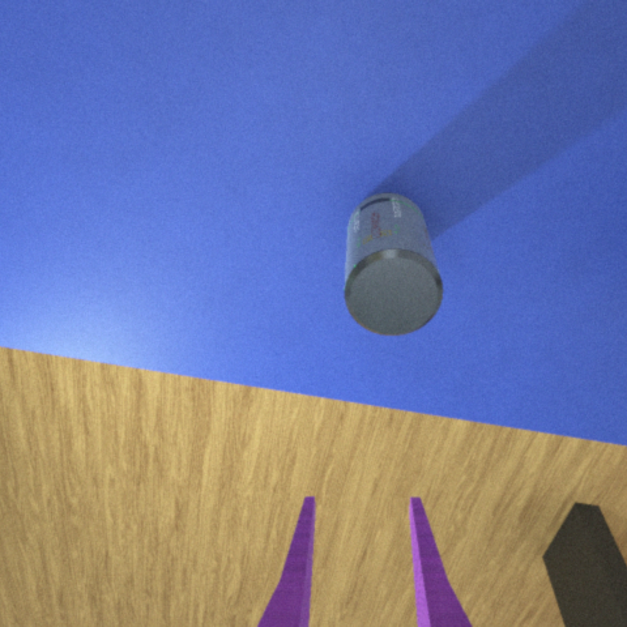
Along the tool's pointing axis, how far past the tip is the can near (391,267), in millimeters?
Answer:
roughly 222 mm
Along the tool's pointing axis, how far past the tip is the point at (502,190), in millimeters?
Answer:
roughly 344 mm
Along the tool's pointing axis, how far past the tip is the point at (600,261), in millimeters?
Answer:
roughly 343 mm
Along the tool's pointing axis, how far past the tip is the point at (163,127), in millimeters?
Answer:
roughly 345 mm
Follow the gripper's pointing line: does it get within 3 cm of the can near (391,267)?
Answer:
no
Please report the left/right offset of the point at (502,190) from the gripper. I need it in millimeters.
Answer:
right 118 mm
